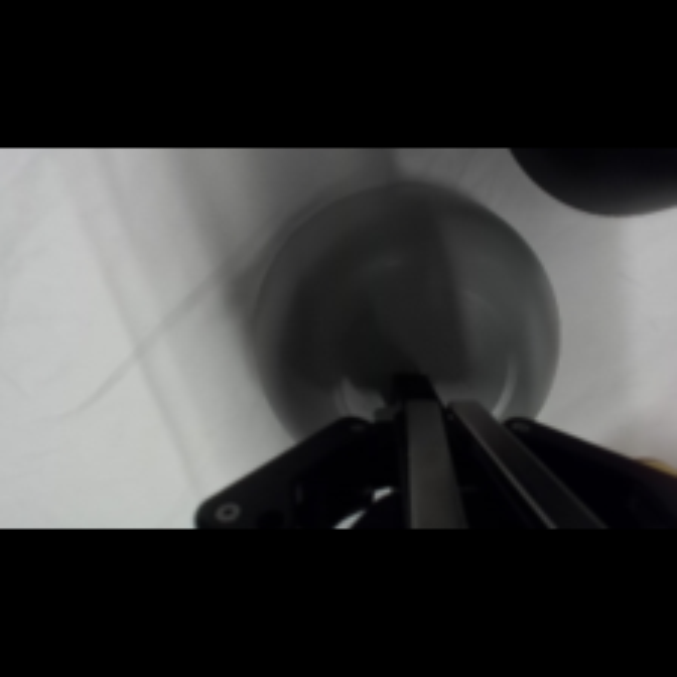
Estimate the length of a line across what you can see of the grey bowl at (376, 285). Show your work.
Actual size: about 14.8 cm
Opposite edges: (257, 319), (552, 292)
Size in pixels = sqrt((552 - 257)^2 + (319 - 292)^2) = 296 px
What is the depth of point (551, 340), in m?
0.183
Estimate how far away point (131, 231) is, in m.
0.203
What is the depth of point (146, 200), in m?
0.199
